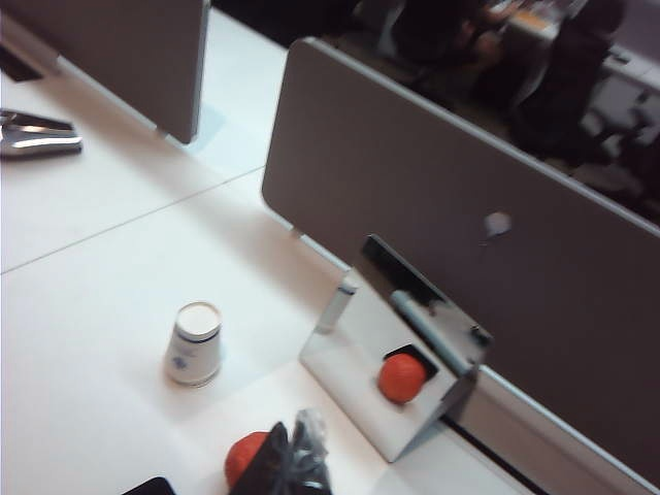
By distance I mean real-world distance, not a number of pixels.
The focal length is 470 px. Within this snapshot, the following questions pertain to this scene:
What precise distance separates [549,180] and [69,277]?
2.233ft

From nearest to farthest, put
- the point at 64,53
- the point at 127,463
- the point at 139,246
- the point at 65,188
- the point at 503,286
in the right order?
the point at 127,463 < the point at 503,286 < the point at 139,246 < the point at 65,188 < the point at 64,53

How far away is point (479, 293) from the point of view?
71.8 centimetres

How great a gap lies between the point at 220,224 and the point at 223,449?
42.8cm

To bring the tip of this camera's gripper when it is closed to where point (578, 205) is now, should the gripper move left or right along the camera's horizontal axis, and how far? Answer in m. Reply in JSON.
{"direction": "right", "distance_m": 0.307}

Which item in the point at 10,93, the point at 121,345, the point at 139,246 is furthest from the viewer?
the point at 10,93

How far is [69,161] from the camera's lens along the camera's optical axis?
89.4 cm

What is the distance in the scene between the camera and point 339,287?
2.109 ft

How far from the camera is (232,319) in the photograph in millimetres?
722

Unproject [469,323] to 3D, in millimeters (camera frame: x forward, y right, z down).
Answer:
(530, 151, 87)

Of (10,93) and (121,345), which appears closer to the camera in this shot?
(121,345)

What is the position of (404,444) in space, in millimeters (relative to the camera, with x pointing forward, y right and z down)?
(602, 88, 254)

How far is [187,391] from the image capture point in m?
0.615

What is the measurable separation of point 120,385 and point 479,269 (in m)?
0.517

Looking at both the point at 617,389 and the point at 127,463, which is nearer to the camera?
the point at 127,463

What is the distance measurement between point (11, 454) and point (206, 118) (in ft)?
2.775

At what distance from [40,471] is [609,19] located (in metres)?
3.196

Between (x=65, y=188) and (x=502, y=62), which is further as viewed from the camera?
(x=502, y=62)

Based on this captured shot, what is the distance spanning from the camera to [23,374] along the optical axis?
0.572 m

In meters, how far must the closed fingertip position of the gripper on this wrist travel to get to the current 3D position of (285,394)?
0.583

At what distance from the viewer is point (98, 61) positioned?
104.1cm

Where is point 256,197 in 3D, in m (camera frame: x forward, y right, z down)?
(0.970, -0.165, -0.100)

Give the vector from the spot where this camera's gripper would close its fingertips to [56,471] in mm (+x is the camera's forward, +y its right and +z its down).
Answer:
(408, -292, 206)

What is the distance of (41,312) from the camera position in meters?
0.642

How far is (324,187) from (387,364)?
0.337 meters

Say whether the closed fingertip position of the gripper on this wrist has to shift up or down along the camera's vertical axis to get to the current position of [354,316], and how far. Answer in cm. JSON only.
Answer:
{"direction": "down", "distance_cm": 5.8}

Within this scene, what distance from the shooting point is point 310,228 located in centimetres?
86.9
